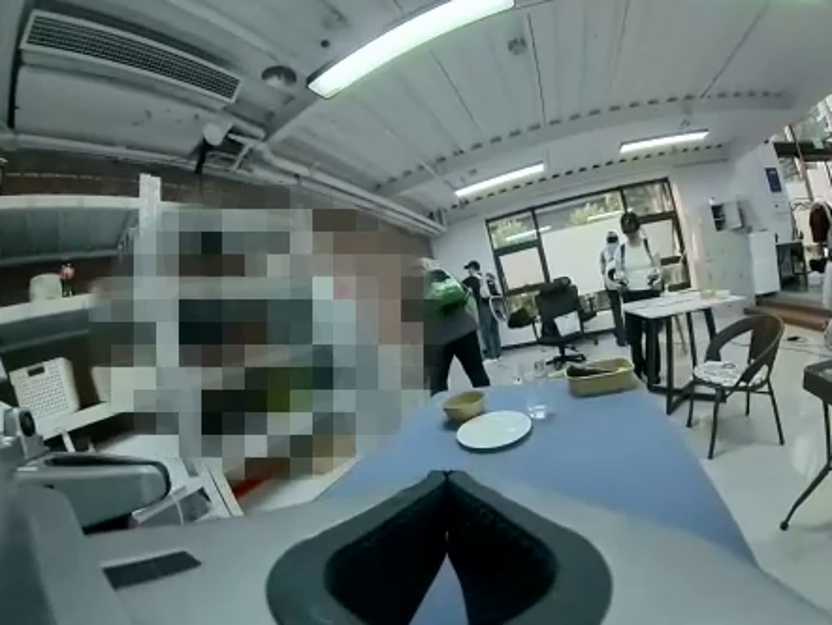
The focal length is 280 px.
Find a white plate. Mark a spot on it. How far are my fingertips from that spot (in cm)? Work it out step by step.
Where the fingertips would meet: pixel (429, 466), depth ≈ 10.7 cm
White plate: pixel (494, 430), depth ≈ 58.1 cm
Ahead = object depth − fingertip depth = 58.1 − 10.7 = 47.4 cm
Right of the fingertips ≈ 10.6 cm
Down from the fingertips ≈ 15.4 cm
Straight-line distance = √(ahead² + right² + down²) = √(47.4² + 10.6² + 15.4²) = 51.0 cm
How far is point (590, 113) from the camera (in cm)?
258.5
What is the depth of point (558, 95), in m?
2.240
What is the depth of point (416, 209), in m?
4.695
